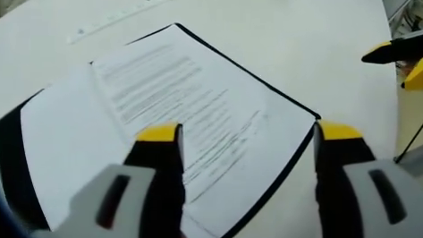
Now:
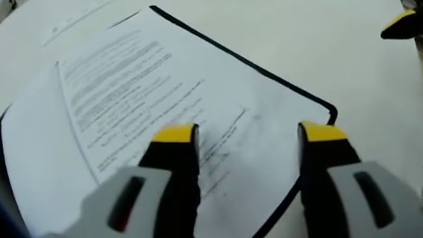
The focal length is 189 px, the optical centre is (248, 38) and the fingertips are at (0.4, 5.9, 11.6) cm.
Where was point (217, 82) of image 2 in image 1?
[237, 92]
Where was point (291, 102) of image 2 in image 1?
[290, 111]
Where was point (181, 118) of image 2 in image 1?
[211, 116]
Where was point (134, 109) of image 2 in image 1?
[174, 108]
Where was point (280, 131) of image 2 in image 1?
[281, 131]
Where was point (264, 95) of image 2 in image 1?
[270, 105]
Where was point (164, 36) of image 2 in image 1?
[192, 51]
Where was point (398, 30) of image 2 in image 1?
[376, 57]
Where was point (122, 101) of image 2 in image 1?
[164, 101]
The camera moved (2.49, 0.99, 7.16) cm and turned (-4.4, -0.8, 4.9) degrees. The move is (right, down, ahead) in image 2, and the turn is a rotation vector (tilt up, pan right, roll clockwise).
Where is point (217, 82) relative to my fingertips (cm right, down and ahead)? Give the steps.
In image 1: (237, 92)
Lens distortion: small
Without the rotation = (237, 92) rotated by (4.4, 0.8, -4.9) degrees = (244, 77)
Disparity in x = 244 - 217 = 27 px
Pixels from centre = 244 - 248 = -4 px
Depth = (focal length · move right - pixels from centre · move ahead) / disparity = (189 · 2.49 - (-4) · 7.16) / 27 = (470.61 - (-28.64)) / 27 = 499.25 / 27 = 18.5 cm
Right of the camera = (x - centre x) · depth / focal length = (217 - 248) · 18.5 / 189 = -3.0 cm
Down from the camera = (y - centre y) · depth / focal length = (82 - 38) · 18.5 / 189 = 4.3 cm
From the fingertips = (right, down, depth) - fingertips = (-3.0, 4.3, 18.5) - (0.4, 5.9, 11.6) = (-3.4, -1.6, 6.9) cm
Would closing now pinch that exact spot? no
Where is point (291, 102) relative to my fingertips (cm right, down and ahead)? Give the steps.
In image 1: (290, 111)
Lens distortion: too large to triangulate
Depth by eye ≈ 16.3 cm
Right of the camera ≈ 3.9 cm
Down from the camera ≈ 5.8 cm
From the fingertips = (right, down, depth) - fingertips = (3.9, 5.8, 16.3) - (0.4, 5.9, 11.6) = (3.5, -0.1, 4.7) cm
Would closing now pinch that exact spot? no
